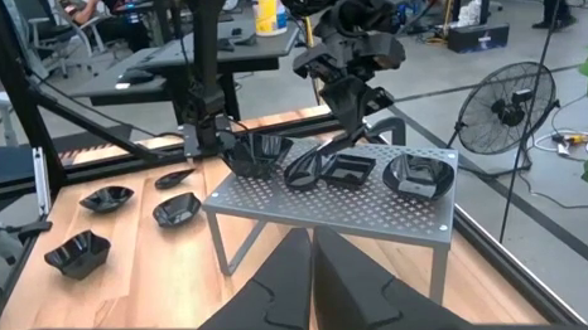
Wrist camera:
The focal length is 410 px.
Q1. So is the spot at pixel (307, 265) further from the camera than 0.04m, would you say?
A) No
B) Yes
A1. B)

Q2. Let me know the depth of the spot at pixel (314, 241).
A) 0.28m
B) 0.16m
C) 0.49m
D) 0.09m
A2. D)

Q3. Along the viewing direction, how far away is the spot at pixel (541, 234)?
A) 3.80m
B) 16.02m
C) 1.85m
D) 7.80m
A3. C)

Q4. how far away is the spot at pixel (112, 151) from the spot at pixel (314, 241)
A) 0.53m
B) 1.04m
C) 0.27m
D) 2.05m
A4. B)

